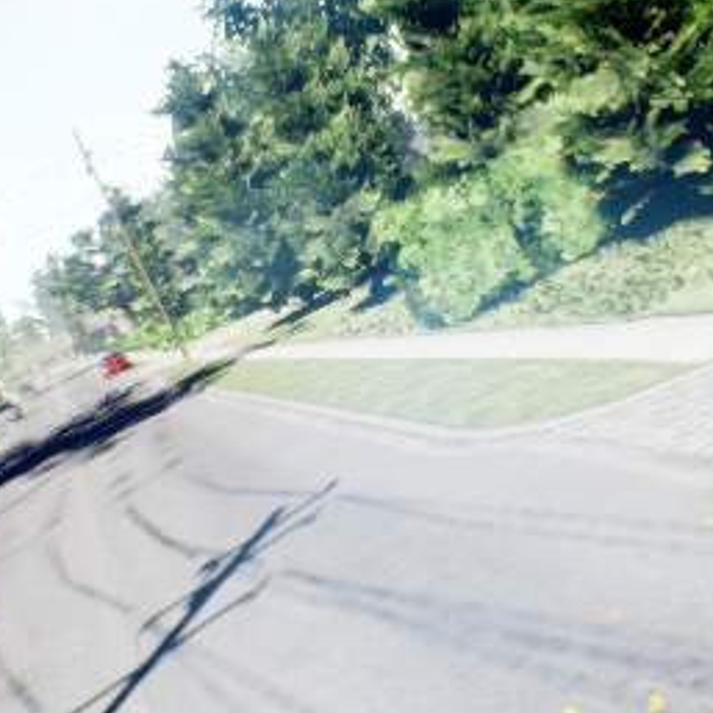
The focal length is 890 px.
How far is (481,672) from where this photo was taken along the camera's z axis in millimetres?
5948

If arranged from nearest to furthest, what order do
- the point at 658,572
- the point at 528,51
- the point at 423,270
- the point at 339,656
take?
the point at 658,572 < the point at 339,656 < the point at 423,270 < the point at 528,51

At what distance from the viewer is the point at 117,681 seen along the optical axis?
28.2 feet

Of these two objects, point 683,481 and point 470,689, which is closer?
point 470,689

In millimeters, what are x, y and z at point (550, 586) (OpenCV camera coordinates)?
(1391, 1656, 6611)

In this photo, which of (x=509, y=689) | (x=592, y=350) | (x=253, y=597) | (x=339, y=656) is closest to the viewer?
(x=509, y=689)

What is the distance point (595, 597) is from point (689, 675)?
1.20 m

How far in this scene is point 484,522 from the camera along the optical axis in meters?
8.26

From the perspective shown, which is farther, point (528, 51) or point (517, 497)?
point (528, 51)

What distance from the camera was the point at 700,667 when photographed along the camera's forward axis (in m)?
5.05

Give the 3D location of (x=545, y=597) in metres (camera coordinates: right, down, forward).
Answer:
(1.33, 1.71, 6.50)

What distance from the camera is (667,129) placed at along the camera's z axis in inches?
651

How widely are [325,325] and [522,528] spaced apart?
23271mm

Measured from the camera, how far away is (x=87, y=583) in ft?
41.1

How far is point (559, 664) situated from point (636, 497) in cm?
212

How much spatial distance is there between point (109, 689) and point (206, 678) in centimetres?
136

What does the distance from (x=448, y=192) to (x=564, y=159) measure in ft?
8.56

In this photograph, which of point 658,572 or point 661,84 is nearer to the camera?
point 658,572

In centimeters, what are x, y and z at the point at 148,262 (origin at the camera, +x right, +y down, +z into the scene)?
(-1485, -677, 6191)

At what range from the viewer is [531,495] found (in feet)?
27.5

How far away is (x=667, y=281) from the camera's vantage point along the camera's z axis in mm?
14070

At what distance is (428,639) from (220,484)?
28.1ft

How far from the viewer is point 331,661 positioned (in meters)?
7.02
